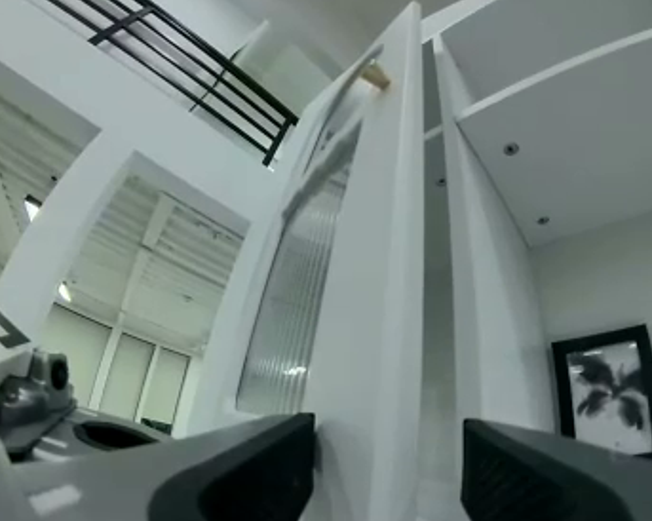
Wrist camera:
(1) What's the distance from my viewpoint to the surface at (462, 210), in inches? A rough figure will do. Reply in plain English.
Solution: Estimated at 7 inches.
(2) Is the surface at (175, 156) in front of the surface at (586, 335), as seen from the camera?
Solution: No
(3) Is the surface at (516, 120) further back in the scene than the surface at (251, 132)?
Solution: No
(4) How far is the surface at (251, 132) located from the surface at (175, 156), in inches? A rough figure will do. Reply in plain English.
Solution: About 34 inches apart.
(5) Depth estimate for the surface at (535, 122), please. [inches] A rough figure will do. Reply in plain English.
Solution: The camera is 8 inches from the surface at (535, 122).
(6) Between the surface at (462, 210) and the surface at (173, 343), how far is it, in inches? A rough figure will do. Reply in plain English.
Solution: Around 263 inches, point to point.
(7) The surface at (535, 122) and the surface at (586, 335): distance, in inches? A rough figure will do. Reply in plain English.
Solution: I'd say 10 inches.
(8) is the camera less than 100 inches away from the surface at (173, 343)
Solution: No
